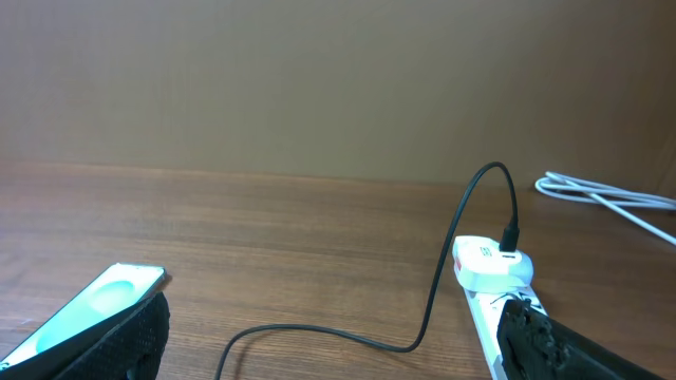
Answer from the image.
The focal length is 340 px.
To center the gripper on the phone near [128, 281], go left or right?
left
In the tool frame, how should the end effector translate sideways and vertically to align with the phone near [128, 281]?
left: 22.2 centimetres and down: 17.0 centimetres
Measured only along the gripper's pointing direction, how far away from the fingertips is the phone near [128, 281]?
21.7 centimetres
